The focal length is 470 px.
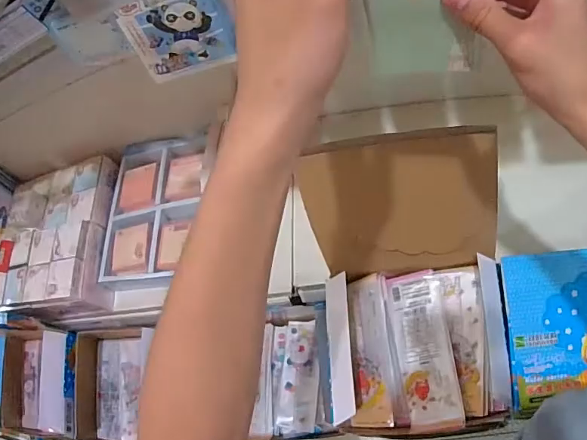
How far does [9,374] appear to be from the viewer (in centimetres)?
91.8

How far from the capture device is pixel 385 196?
0.56 metres

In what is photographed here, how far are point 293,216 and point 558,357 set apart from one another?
1.621 feet

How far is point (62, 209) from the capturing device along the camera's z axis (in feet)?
3.01

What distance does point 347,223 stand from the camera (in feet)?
1.97

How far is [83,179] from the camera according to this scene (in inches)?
36.16

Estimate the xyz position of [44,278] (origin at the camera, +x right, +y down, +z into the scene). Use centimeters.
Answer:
(-50.1, 9.4, 82.4)

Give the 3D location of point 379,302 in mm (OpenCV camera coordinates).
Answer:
(124, 119, 654)

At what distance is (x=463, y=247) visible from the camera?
0.61 m

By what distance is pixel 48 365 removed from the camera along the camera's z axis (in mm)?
870

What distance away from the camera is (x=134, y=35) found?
0.38m

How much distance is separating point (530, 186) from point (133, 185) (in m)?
0.76

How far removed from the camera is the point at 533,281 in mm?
584

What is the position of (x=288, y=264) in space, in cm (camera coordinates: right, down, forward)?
(-0.9, 7.8, 81.4)
